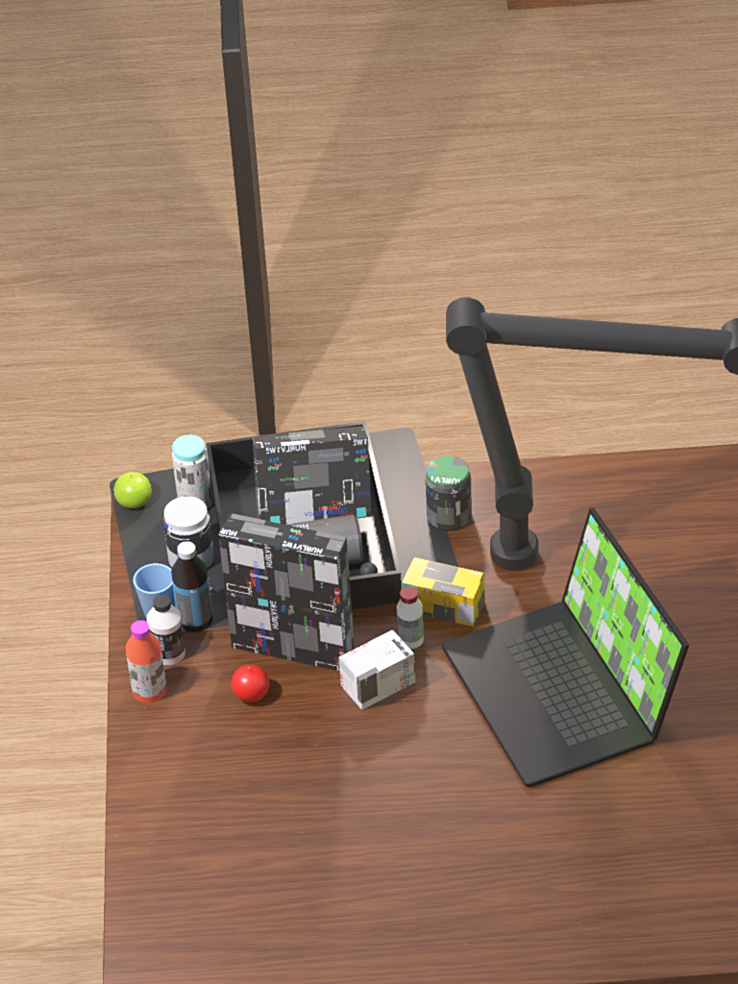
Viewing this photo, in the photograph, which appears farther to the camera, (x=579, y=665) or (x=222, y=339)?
(x=222, y=339)

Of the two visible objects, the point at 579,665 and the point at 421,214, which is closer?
the point at 579,665

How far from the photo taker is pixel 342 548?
14.803 ft

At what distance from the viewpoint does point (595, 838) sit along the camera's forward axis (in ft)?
14.439

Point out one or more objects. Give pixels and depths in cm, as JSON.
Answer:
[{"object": "jar", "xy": [448, 492], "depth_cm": 484.9}]

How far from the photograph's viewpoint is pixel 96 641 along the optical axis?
5.788 m

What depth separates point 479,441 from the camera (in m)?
6.183

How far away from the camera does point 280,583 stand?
457.6 cm

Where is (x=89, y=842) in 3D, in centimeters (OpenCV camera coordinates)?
(-55.7, 69.9, 539.7)

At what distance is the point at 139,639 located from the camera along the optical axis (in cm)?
456.6

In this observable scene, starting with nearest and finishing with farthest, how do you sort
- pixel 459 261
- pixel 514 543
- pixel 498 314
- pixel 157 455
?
pixel 498 314 → pixel 514 543 → pixel 157 455 → pixel 459 261

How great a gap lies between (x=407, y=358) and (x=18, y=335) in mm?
946

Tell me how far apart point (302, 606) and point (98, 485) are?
1.626m

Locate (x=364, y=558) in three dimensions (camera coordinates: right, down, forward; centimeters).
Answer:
(-0.8, 12.0, 487.4)

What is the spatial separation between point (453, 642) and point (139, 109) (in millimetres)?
2862

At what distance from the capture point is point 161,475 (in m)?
5.057

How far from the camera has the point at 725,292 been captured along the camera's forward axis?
6520 mm

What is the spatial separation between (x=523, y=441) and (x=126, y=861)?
2049 mm
